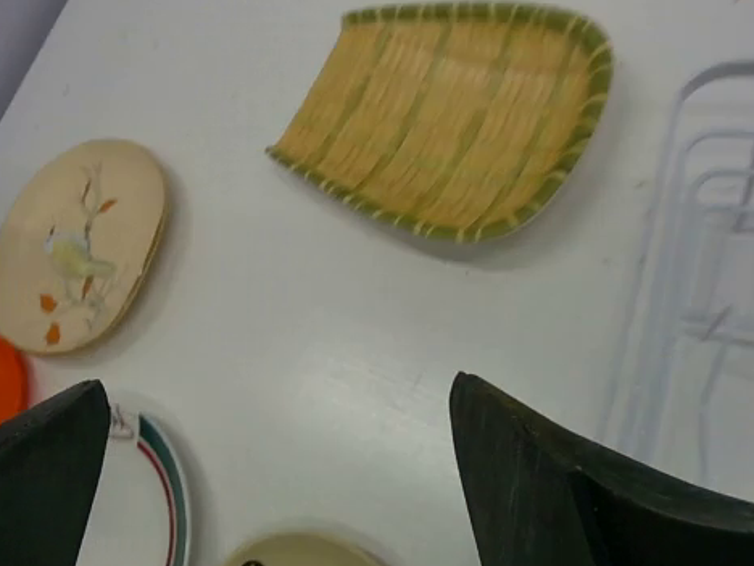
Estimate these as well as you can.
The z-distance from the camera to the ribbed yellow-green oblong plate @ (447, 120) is 42 centimeters.
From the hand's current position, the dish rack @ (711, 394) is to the right.
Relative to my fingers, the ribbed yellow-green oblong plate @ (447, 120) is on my right.
